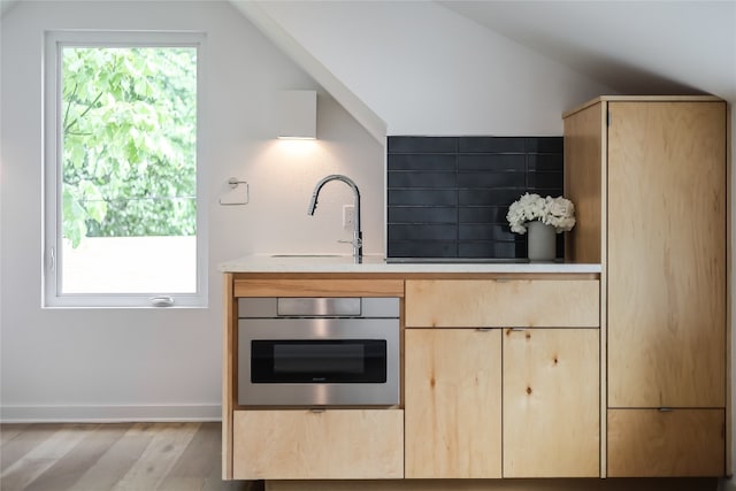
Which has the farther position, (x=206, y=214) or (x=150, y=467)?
(x=206, y=214)

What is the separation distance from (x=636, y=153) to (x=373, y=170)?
59.8 inches

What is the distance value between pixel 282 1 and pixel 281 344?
1455 mm

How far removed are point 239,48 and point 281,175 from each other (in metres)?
0.69

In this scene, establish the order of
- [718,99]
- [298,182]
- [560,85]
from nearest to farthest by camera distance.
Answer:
[718,99] < [560,85] < [298,182]

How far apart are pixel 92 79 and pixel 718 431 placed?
136 inches

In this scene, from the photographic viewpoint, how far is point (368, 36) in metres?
3.46

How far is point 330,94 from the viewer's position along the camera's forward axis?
13.5 feet

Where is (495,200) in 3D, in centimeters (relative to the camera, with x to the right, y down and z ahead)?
(56, -20, 354)

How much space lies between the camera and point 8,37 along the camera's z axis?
4172 millimetres

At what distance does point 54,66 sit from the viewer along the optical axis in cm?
423

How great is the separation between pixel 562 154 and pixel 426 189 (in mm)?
622

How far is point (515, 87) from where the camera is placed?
350 centimetres

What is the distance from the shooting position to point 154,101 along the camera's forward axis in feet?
14.0

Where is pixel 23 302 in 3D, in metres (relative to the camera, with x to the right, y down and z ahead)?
(-1.81, 0.30, 4.21)

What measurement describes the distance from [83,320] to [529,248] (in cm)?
236

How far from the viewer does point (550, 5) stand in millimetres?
2904

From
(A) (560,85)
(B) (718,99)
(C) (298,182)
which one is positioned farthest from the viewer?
(C) (298,182)

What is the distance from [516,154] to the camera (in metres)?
3.53

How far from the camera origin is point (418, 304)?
2.99 m

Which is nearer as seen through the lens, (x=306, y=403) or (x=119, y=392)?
(x=306, y=403)

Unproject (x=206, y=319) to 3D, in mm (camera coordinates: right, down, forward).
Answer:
(-850, 387, 4215)

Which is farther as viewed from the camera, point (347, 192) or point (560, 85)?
point (347, 192)
